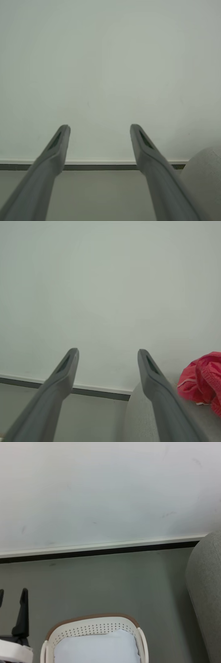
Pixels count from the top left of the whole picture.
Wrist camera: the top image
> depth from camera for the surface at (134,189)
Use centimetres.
I'd estimate 74.3 cm.
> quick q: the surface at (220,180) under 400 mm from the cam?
No.
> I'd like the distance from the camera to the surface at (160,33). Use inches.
Somewhere near 23.3 in.
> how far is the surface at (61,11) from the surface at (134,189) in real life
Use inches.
Approximately 32.2 in.
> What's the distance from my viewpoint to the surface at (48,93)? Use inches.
About 22.7 in.
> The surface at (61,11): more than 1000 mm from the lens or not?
No.
